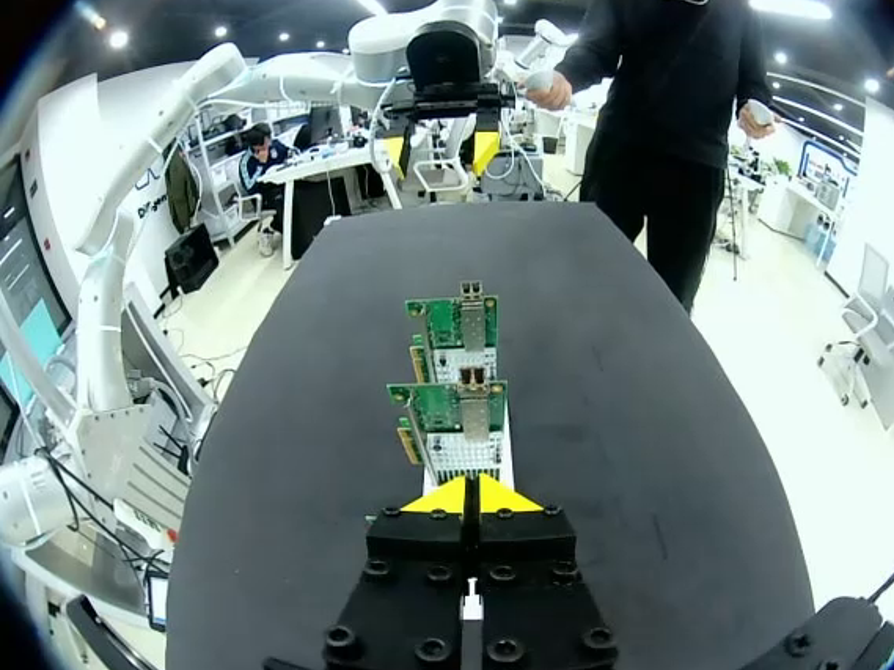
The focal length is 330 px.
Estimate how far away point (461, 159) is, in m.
2.153
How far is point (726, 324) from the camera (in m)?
1.576
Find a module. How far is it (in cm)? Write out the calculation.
Position in the image: (456, 342)
Opposite edges: (416, 333), (496, 330)
Apparent size = √((496 − 416)² + (333 − 330)²) = 80 px
True size ≈ 5.3 cm
Depth = focal length × true size ÷ apparent size = 330 × 5.3 ÷ 80 = 21.9 cm
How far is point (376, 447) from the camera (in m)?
0.311
